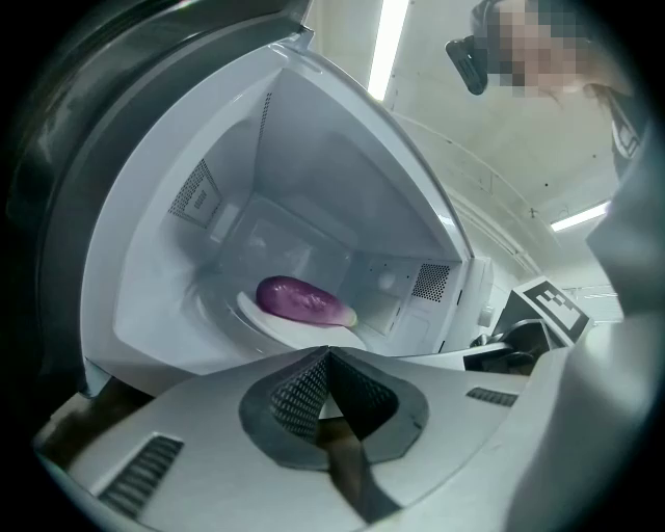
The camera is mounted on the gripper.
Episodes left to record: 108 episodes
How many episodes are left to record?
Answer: There are 108 episodes left to record.
Which is more close to camera, the purple eggplant at pixel column 299, row 298 or pixel column 314, row 386? Answer in a sentence.
Answer: The purple eggplant at pixel column 299, row 298 and pixel column 314, row 386 differ in depth, and the closer of them is pixel column 314, row 386.
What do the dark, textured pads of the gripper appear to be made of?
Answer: They appear to be made of rubber or a similar flexible material.
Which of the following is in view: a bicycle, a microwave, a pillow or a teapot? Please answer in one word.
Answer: Microwave
Can you tell me which is farther away, pixel column 195, row 205 or pixel column 430, row 307? Answer in a sentence.
Answer: In terms of distance to the camera, between pixel column 195, row 205 and pixel column 430, row 307 the larger belongs to pixel column 430, row 307.
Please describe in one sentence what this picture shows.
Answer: A gripper is positioned in front of an open microwave that holds a purple eggplant on a white plate, with a person partly visible at the upper right.
